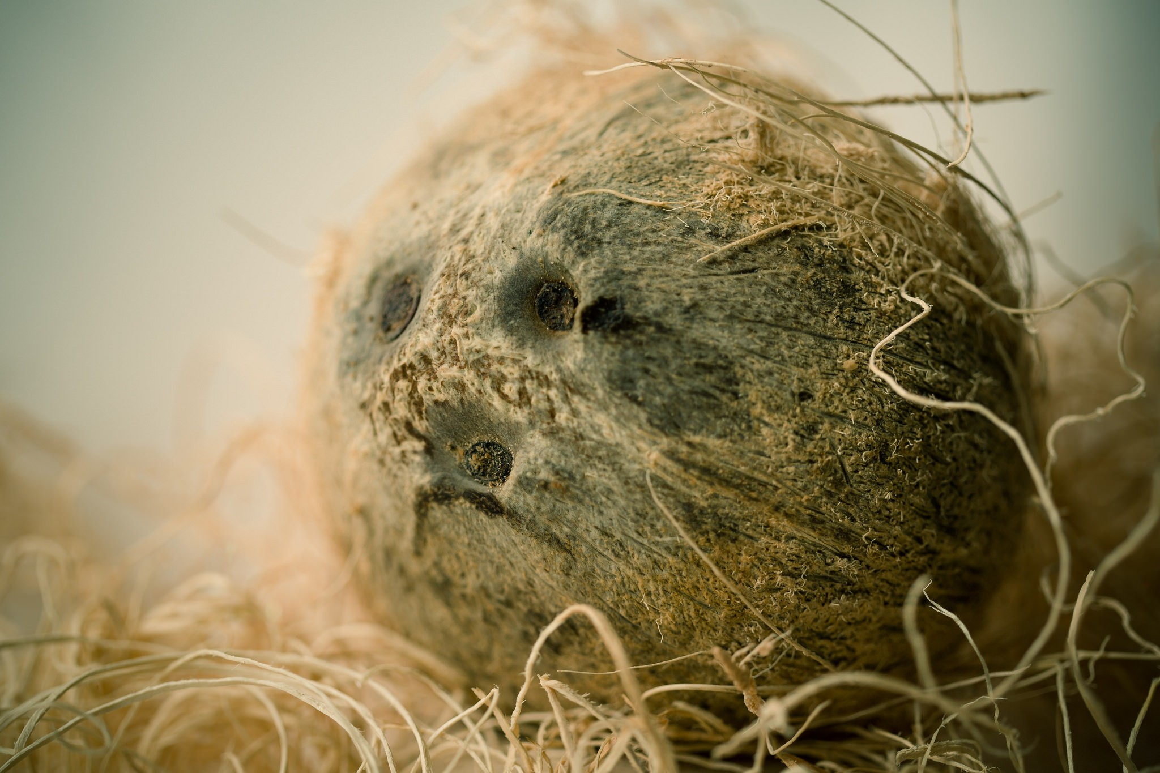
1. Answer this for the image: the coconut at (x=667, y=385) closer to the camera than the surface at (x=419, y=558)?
Yes.
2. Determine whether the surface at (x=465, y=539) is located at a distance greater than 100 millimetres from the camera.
Yes.
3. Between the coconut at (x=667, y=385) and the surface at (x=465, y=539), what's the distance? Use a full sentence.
The coconut at (x=667, y=385) and the surface at (x=465, y=539) are 42 millimetres apart.
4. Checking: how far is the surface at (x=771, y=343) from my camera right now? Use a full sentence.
In camera coordinates, the surface at (x=771, y=343) has a depth of 141 millimetres.
